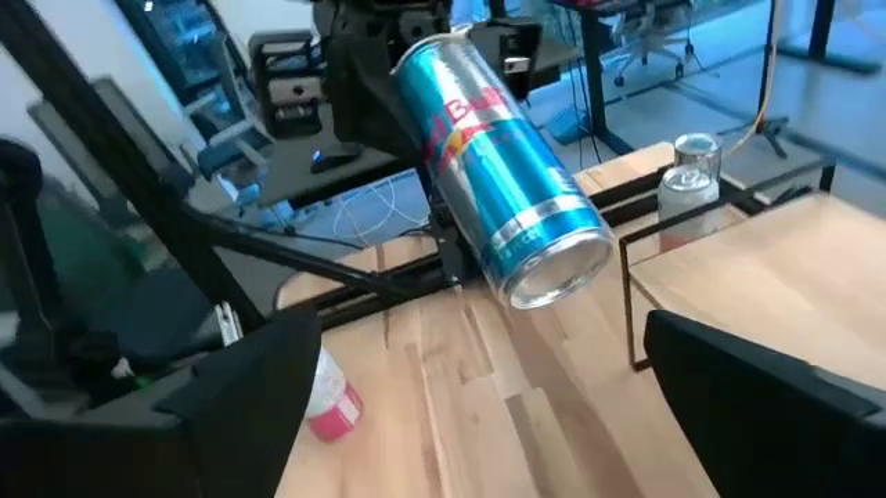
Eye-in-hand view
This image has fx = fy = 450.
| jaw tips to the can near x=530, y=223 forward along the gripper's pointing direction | 6.3 cm. |
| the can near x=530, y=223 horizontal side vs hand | Right. |
